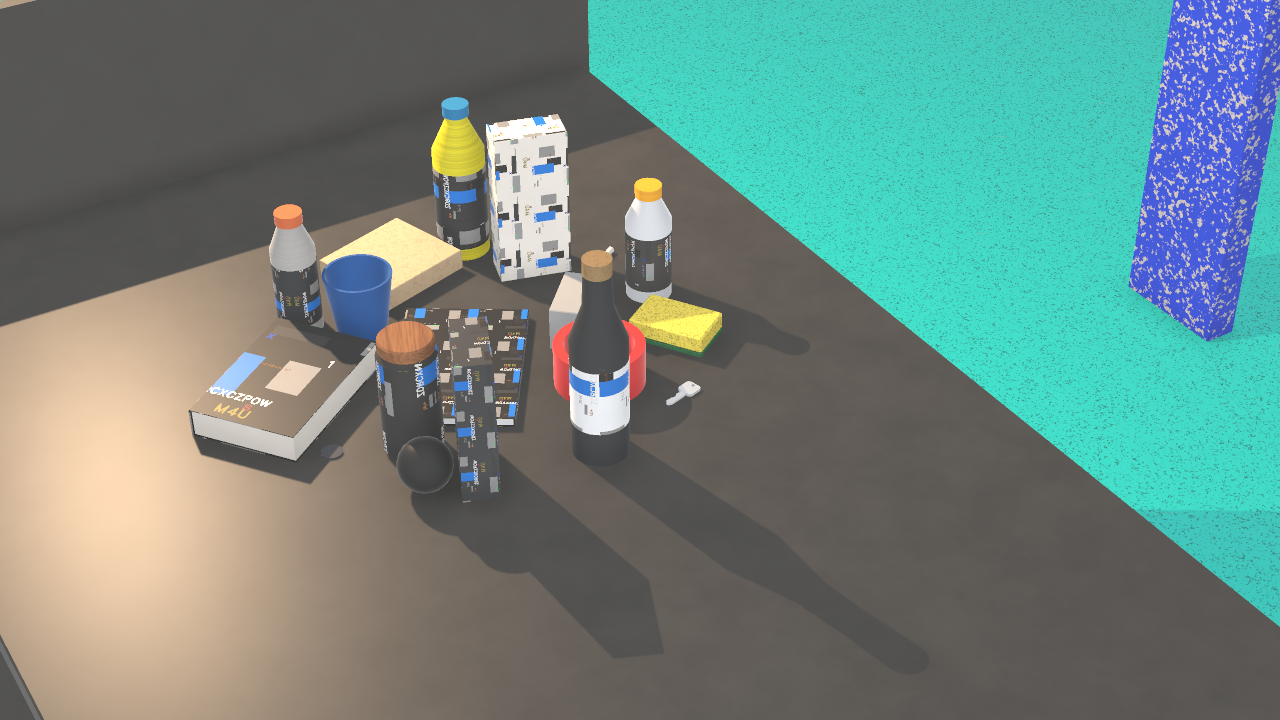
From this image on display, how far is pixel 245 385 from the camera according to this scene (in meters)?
2.171

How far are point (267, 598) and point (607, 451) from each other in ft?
1.222

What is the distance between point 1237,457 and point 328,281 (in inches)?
67.81

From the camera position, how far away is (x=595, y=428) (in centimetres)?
208.3

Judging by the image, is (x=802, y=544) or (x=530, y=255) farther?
(x=530, y=255)

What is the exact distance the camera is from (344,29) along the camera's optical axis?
8.488 ft

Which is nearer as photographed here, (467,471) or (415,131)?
(467,471)

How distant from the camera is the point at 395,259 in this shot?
2.379 meters

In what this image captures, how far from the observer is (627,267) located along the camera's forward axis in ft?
7.671

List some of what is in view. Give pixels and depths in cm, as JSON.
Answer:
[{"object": "cup", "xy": [359, 294], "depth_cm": 223.0}, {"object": "bottle", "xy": [648, 243], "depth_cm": 230.1}]

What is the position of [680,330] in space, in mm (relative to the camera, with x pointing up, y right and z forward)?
(32, 44, 2260)

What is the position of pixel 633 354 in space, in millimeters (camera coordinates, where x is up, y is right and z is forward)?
(6, -7, 2186)

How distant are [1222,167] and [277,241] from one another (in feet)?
6.014

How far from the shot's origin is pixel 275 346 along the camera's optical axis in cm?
222.8

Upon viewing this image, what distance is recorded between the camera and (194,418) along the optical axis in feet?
7.036

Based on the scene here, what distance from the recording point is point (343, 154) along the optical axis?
103.21 inches

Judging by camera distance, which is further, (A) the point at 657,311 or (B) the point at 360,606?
(A) the point at 657,311

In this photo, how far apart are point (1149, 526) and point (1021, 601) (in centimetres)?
17.6
